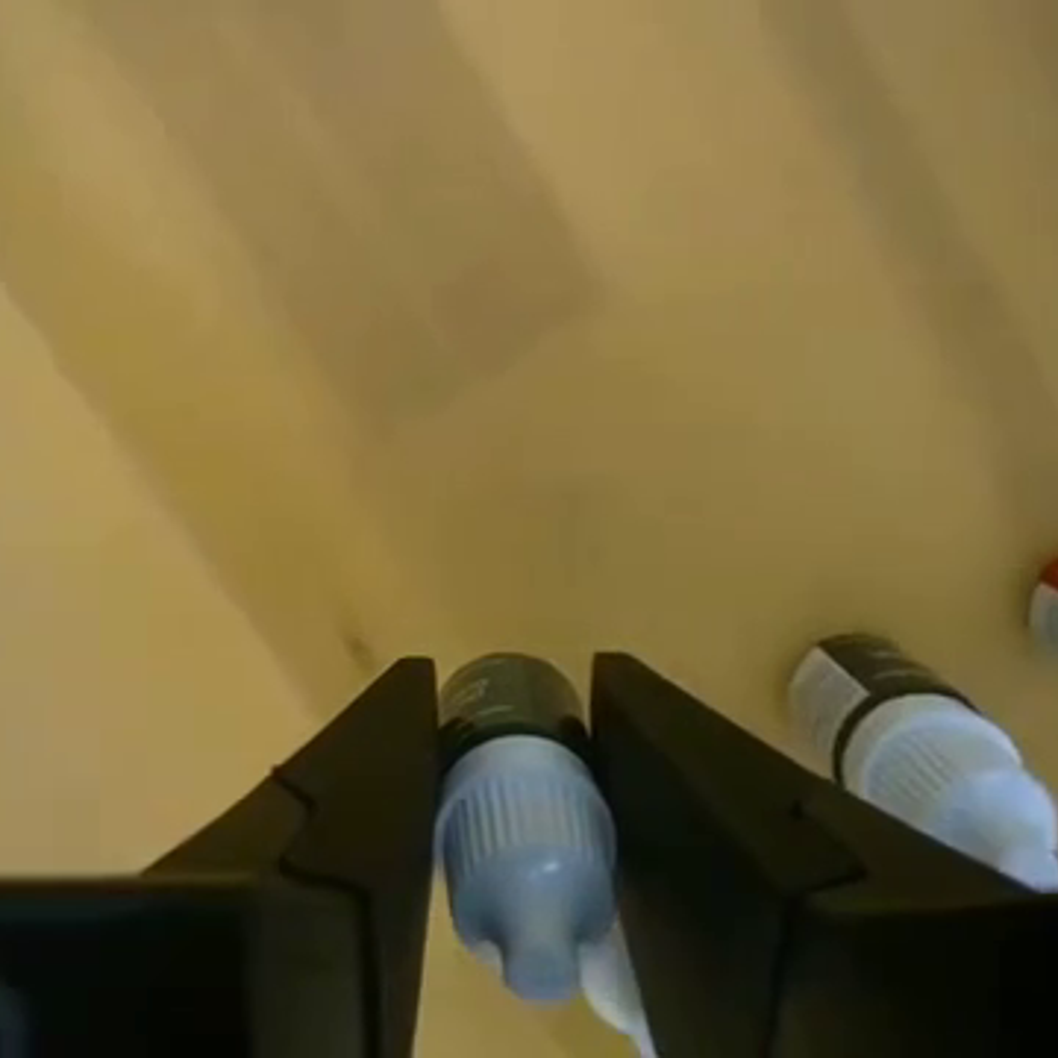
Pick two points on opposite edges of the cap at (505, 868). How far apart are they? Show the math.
Actual size ≈ 1.5 cm
Edge pixels: (445, 868), (612, 868)
Size in pixels = 612 - 445 = 167 px
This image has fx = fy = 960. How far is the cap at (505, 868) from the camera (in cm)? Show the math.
Distance = focal length · actual size / size in pixels = 960 · 1.5 / 167 = 8.6 cm
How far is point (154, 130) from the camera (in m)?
0.127
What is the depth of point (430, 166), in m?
0.126
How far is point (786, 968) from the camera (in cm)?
6.1
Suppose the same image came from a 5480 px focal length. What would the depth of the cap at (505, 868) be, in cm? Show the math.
Distance = focal length · actual size / size in pixels = 5480 · 1.5 / 167 = 49.2 cm
